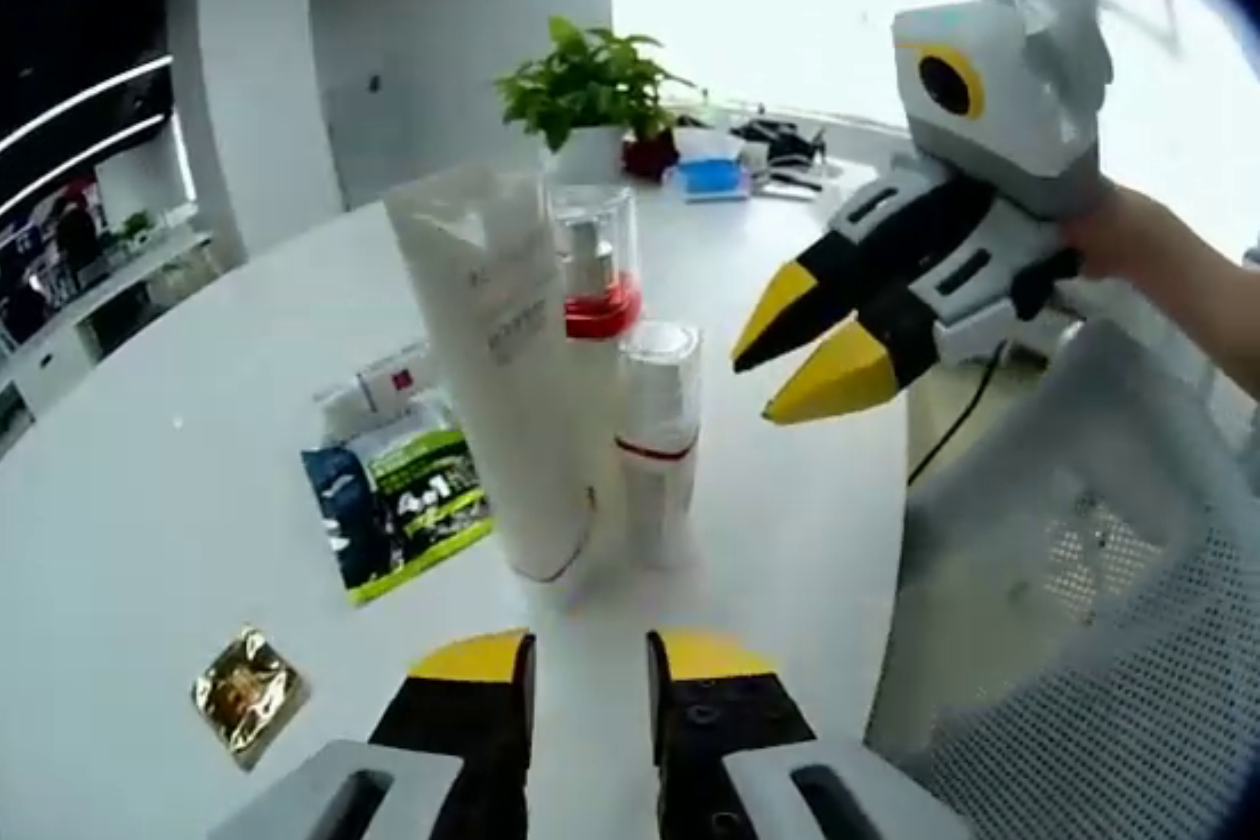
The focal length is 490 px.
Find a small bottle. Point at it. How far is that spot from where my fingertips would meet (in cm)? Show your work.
Where the fingertips would meet: pixel (568, 614), depth ≈ 12.4 cm
Small bottle: pixel (658, 418), depth ≈ 16.6 cm
Ahead = object depth - fingertip depth = 16.6 - 12.4 = 4.2 cm
Right of the fingertips ≈ 3.1 cm
Down from the fingertips ≈ -5.4 cm
Distance = √(ahead² + right² + down²) = √(4.2² + 3.1² + (-5.4)²) = 7.5 cm
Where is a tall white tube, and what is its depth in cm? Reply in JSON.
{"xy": [475, 240], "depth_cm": 11.1}
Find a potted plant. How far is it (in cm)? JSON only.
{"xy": [592, 92], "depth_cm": 74.3}
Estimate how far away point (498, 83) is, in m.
0.83
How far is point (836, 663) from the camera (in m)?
0.18
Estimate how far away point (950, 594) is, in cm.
18.3
